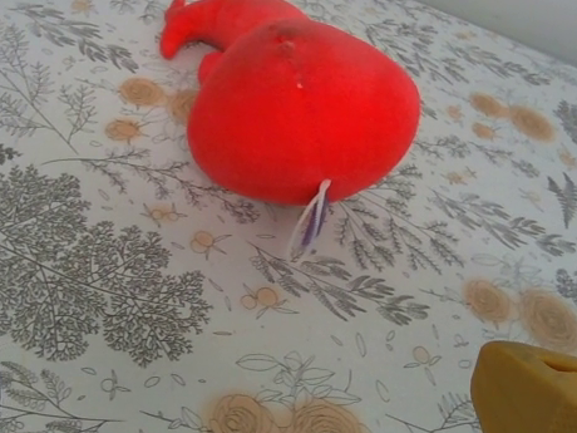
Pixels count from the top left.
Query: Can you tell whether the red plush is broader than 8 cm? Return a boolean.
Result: True
